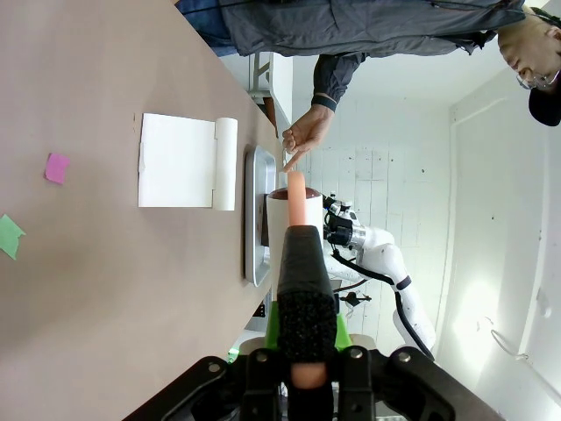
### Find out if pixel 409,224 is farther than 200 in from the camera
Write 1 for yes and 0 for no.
0

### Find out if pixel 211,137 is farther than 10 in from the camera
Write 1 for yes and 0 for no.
1

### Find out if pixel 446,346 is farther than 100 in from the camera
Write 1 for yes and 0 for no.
1

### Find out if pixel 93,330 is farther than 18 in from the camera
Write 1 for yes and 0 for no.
0

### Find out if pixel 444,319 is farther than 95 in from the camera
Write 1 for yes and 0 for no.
1

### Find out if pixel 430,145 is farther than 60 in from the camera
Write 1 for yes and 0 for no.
1

